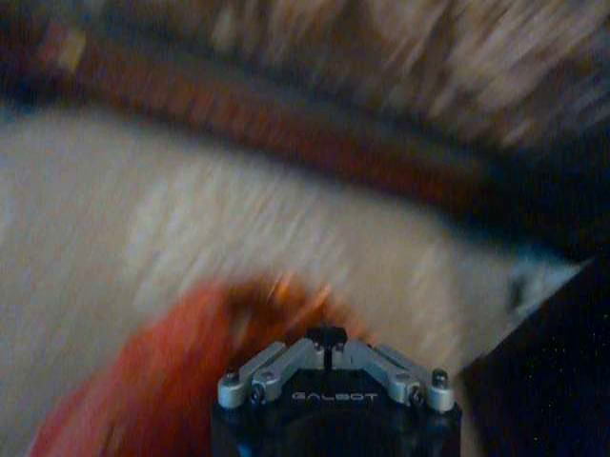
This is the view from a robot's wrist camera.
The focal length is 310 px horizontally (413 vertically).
[request] I want to know how far the point at (x=81, y=276) is from the camera.
Options: 480 mm | 250 mm
[reply] 480 mm
[request] Compute the depth of the point at (x=107, y=340) in camera coordinates.
Options: 482 mm | 1010 mm | 2117 mm
[reply] 482 mm
[request] If I'm looking through this camera, how far away is the point at (x=108, y=298)?
Options: 949 mm | 480 mm
[reply] 480 mm
[request] If you measured straight from the point at (x=83, y=313) to the point at (x=107, y=340) with a ruler, what would you get?
Options: 95 mm | 48 mm
[reply] 48 mm
